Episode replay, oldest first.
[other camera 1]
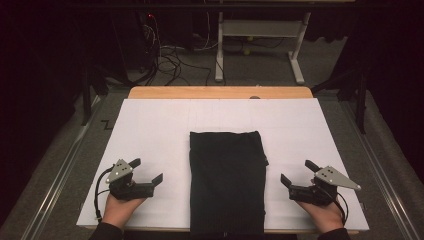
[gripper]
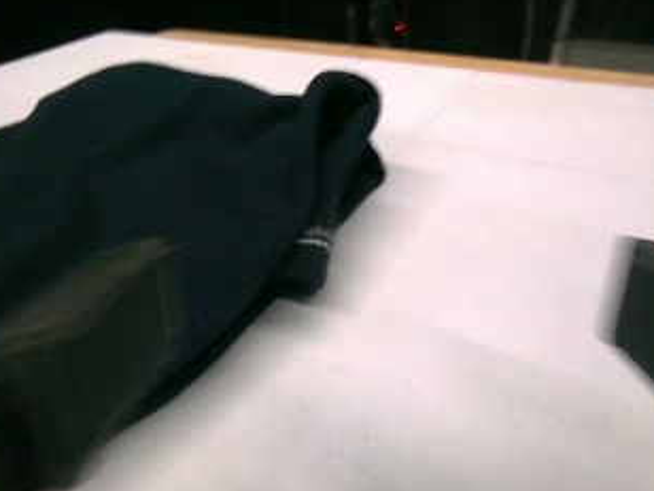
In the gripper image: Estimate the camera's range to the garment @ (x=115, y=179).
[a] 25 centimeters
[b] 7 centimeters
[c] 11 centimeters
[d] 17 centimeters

a

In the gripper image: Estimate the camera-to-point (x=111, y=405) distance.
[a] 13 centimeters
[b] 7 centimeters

b

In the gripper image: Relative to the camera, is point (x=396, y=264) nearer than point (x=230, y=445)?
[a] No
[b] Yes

a

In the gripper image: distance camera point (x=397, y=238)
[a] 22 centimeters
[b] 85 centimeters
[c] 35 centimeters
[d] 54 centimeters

a

